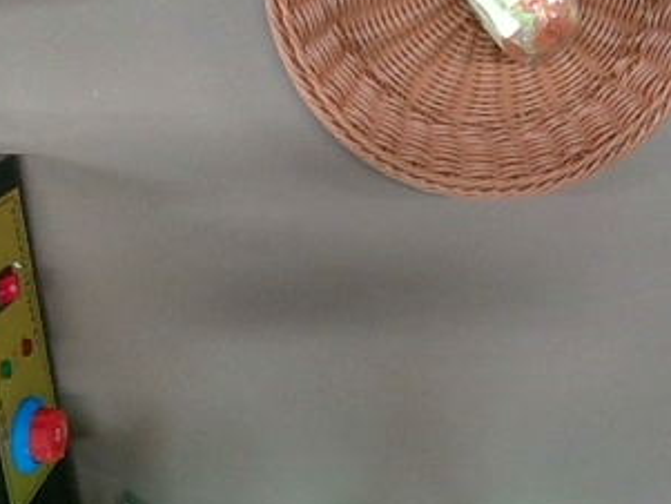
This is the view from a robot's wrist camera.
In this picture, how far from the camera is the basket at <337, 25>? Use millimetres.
The camera is 593 mm from the basket at <337, 25>.
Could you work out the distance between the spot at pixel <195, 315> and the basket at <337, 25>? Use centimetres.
Around 25.9 cm, point to point.
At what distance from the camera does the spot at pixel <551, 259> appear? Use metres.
Its depth is about 0.656 m.
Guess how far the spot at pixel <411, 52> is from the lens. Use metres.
Its depth is about 0.597 m.
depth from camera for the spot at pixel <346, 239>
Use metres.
It's 0.667 m away.
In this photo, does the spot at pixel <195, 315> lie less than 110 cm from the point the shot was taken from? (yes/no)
yes
